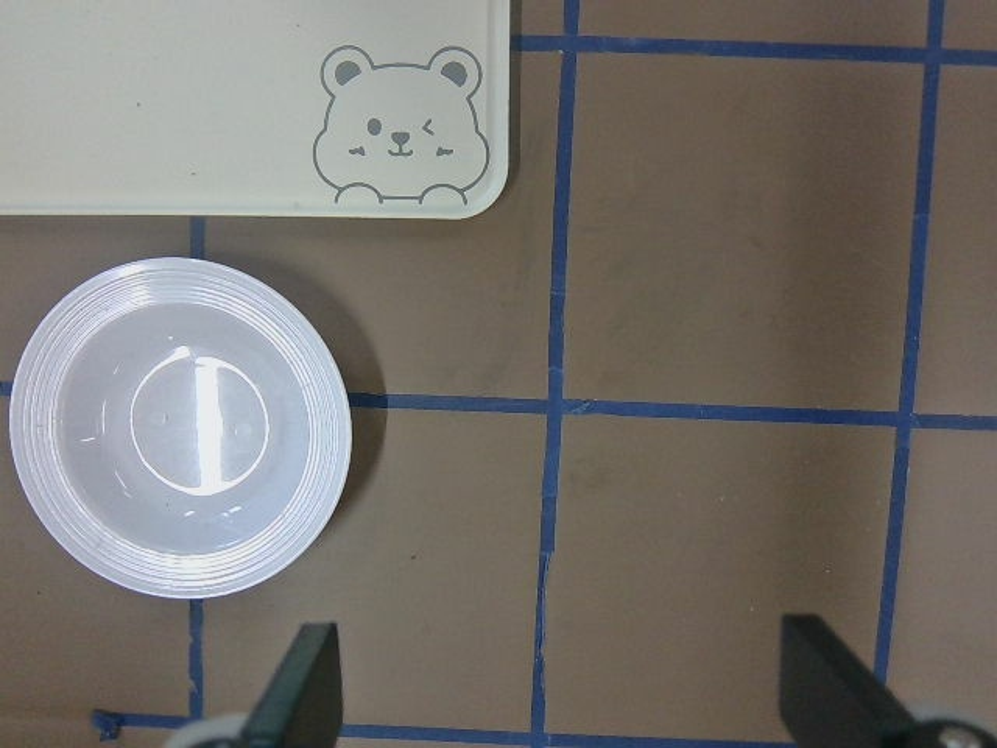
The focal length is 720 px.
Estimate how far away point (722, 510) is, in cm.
49.8
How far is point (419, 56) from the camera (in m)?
0.47
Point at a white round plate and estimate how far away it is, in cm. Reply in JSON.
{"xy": [181, 409], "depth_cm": 49.2}
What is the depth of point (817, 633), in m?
0.14
